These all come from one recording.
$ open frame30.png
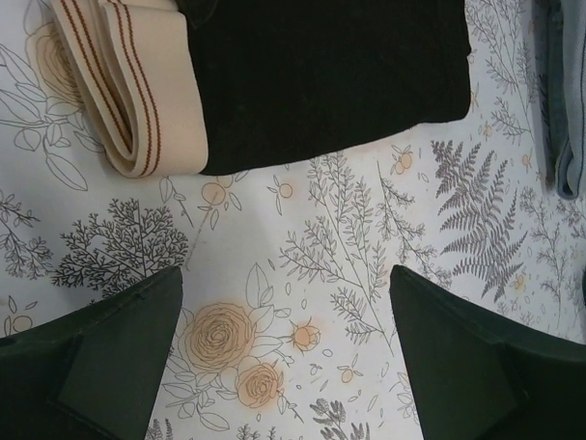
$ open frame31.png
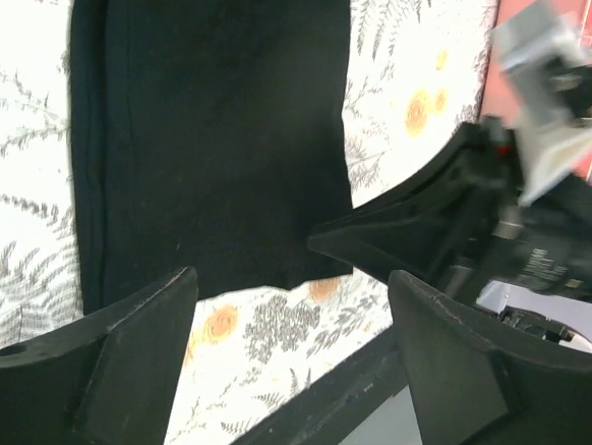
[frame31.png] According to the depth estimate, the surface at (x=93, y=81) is seventeen centimetres from the camera.
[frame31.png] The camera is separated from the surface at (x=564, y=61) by fifteen centimetres.
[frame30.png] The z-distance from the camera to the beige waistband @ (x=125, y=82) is fourteen centimetres.
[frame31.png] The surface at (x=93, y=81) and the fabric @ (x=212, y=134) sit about six centimetres from each other.
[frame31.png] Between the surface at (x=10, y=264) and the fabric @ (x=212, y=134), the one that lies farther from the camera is the fabric @ (x=212, y=134).
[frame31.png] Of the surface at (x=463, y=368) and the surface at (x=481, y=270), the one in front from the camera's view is the surface at (x=463, y=368).
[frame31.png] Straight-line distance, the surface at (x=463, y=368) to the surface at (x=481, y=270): fourteen centimetres.
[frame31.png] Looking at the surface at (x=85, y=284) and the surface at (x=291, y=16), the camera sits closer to the surface at (x=85, y=284).
